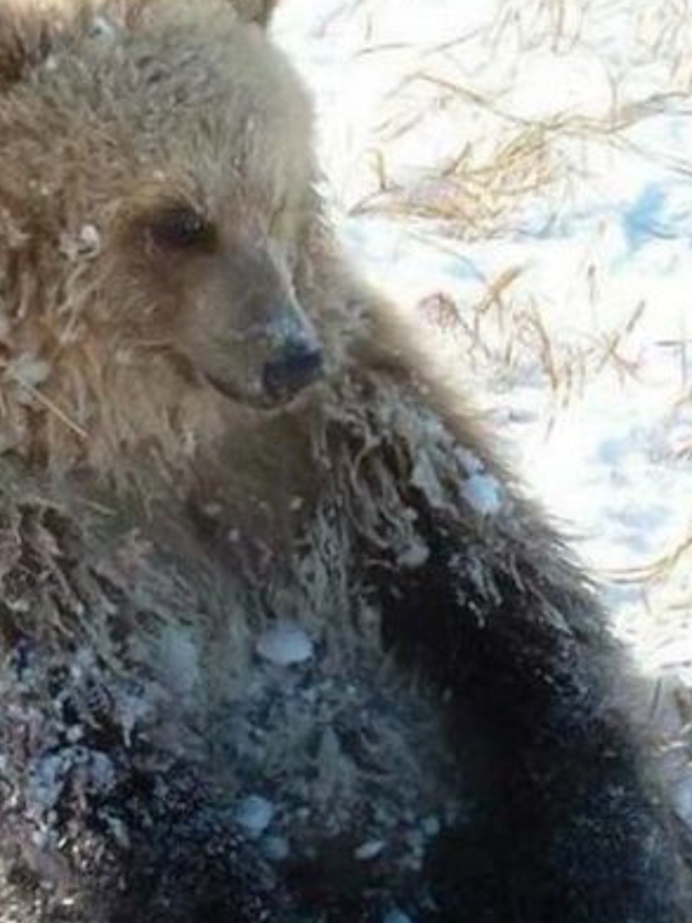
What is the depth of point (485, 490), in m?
3.637
